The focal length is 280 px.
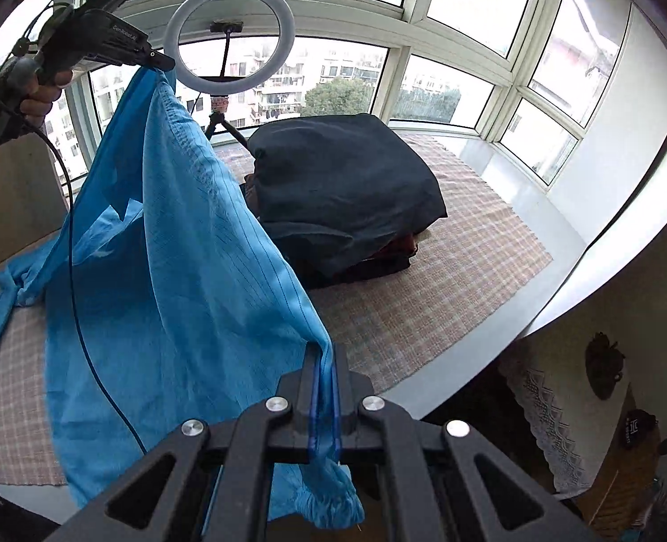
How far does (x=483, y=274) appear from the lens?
0.516m

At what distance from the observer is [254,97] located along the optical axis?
646 mm

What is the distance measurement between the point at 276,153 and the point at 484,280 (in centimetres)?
45.7

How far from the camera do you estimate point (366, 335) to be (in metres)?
0.396

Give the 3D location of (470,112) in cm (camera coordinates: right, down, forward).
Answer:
(60.8, -70.3, 95.9)

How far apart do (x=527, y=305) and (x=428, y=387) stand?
1.081ft

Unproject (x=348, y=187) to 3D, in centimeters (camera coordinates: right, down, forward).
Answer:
(1.9, -10.4, 33.0)

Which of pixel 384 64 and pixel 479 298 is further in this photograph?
pixel 384 64

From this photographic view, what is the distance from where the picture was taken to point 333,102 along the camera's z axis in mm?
770

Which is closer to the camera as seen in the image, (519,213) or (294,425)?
(294,425)

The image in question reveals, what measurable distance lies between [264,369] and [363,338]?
10.69 inches

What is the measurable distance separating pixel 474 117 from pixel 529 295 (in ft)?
2.998

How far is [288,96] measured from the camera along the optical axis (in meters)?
0.690

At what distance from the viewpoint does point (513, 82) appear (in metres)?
0.792

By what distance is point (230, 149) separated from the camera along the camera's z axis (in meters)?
0.642

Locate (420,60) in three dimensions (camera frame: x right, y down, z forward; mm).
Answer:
(308, -732, 709)

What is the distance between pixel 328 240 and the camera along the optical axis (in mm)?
323

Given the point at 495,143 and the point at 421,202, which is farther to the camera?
the point at 495,143

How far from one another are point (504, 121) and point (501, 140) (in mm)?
103

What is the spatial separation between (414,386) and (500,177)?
34.15 inches

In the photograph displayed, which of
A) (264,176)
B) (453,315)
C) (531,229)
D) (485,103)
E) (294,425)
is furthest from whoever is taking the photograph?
(485,103)

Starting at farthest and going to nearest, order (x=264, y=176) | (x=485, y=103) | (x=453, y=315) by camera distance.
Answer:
(x=485, y=103), (x=453, y=315), (x=264, y=176)

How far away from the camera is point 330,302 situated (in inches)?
16.54
